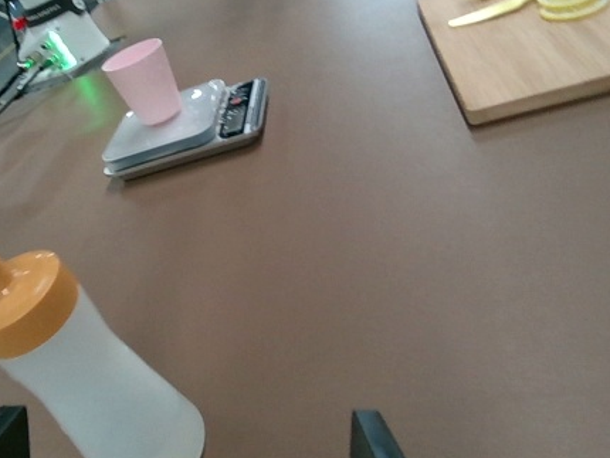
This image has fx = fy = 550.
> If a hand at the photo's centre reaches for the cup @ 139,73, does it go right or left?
left
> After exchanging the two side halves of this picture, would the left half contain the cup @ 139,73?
no
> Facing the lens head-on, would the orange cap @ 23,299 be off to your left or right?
right
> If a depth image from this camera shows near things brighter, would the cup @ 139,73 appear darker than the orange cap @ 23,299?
yes
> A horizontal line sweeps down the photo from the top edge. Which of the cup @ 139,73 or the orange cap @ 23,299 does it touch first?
the cup
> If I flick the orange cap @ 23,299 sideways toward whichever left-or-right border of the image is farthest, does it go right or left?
right
